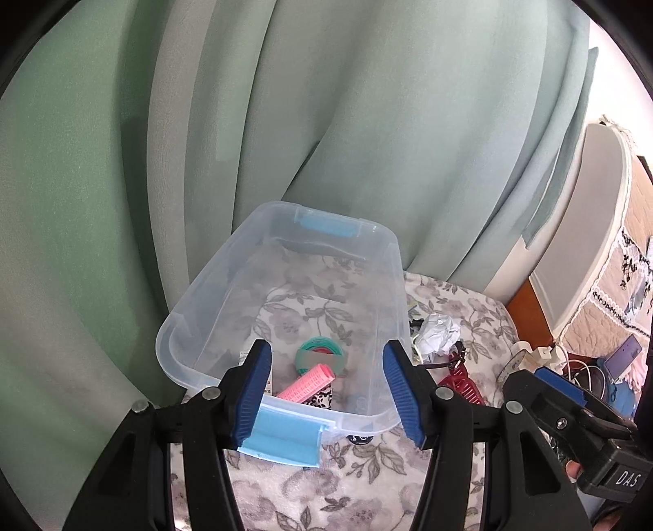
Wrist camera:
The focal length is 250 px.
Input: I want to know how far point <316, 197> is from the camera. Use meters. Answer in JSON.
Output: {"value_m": 0.410}
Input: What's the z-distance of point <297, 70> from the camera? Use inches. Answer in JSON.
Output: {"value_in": 10.2}
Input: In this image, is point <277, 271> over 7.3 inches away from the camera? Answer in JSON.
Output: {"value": true}
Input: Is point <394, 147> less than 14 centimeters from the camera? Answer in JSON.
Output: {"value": false}
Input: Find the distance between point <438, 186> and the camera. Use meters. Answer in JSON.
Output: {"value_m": 0.384}
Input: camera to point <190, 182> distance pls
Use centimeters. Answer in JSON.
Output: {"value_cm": 26.7}
